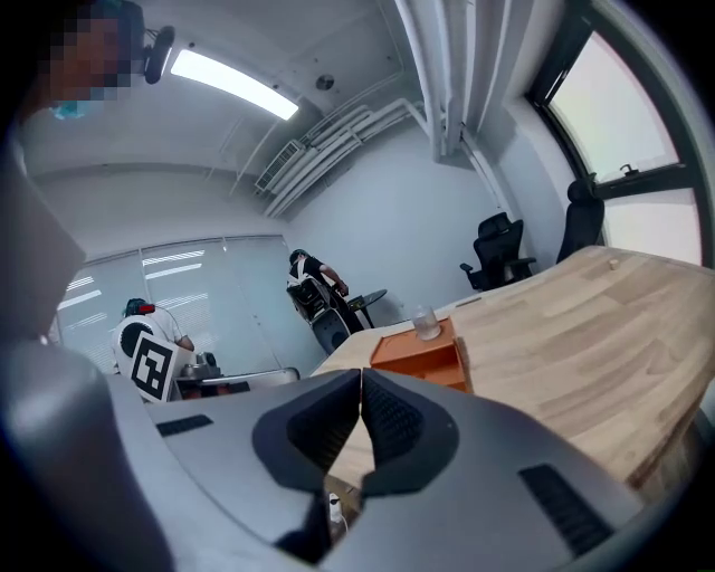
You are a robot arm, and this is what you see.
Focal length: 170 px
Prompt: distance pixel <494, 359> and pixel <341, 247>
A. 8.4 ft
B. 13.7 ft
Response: A

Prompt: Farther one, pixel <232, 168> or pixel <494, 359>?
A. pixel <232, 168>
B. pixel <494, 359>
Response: A

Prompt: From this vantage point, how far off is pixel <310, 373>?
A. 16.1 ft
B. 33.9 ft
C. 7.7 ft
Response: C

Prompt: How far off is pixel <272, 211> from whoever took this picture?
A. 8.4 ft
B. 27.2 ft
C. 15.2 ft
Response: A

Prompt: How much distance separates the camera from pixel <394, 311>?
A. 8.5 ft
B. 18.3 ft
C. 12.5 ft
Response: A

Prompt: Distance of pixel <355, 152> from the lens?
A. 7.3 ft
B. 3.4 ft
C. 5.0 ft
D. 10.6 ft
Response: A

